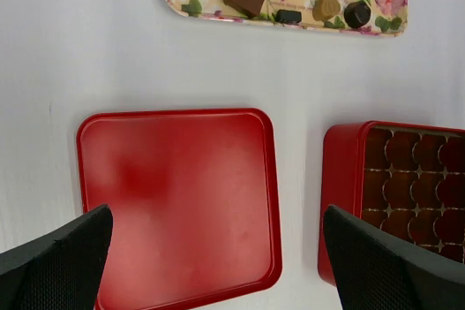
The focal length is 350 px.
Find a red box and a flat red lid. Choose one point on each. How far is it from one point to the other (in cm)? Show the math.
Red box: at (341, 180), depth ≈ 36.1 cm
Flat red lid: at (180, 207), depth ≈ 32.6 cm
Difference across the image ≈ 16.5 cm
Depth difference = 36.1 − 32.6 = 3.5 cm
Total distance = √(difference across the image² + depth difference²) = √(16.5² + 3.5²) = 16.9 cm
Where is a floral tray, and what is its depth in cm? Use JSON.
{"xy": [383, 8], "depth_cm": 40.9}
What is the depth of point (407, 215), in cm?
37.9
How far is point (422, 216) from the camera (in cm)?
38.7
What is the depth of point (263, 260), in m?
0.363
